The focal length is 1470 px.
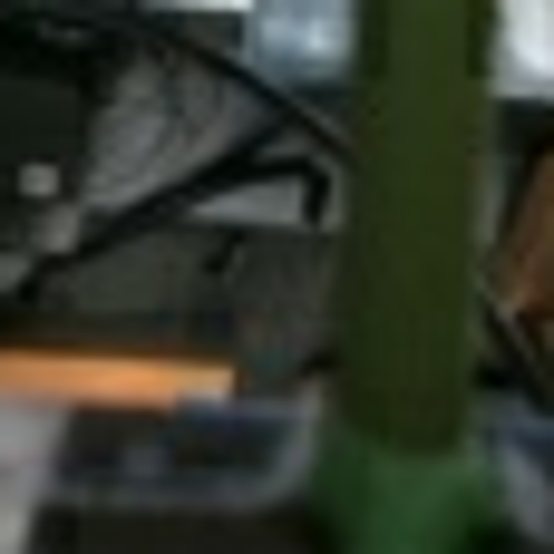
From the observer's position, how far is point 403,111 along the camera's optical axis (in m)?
0.060

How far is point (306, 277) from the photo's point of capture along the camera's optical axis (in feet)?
6.887

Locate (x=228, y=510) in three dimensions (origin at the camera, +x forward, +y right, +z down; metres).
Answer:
(0.065, -0.002, 0.010)

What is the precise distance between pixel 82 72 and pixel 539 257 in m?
0.541

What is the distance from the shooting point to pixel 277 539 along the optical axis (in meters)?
0.063

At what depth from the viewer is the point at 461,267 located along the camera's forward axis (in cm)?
6.2

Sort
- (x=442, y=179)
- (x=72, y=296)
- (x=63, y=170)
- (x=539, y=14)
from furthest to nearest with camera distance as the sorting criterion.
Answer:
(x=72, y=296), (x=63, y=170), (x=539, y=14), (x=442, y=179)

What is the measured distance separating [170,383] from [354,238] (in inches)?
85.54

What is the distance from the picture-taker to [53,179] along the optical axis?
151.4cm

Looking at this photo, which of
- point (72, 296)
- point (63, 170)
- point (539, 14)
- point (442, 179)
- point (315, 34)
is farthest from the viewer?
point (72, 296)

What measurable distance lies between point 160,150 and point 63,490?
61.56 inches

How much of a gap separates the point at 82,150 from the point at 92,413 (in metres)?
1.439

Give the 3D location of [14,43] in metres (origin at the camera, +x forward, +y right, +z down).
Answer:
(1.461, -0.256, -0.228)

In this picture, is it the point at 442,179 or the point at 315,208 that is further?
the point at 315,208

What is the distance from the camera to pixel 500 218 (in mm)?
1716

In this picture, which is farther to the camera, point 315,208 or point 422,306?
point 315,208

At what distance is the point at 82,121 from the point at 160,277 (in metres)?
0.637

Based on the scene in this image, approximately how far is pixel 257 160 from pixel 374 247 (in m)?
1.560

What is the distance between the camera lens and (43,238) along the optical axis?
1.752 meters

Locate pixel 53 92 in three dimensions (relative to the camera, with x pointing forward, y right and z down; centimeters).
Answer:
(145.6, -21.8, -18.1)

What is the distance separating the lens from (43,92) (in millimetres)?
1455

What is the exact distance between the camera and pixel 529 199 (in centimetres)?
161.9

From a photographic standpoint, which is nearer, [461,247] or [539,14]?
[461,247]
